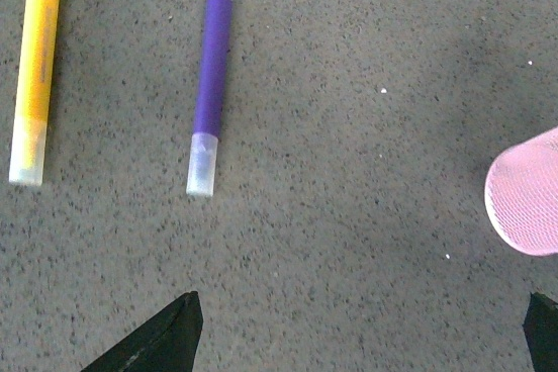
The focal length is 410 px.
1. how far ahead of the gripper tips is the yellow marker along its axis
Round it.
0.14 m
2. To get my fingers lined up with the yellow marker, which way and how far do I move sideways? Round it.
left 0.17 m
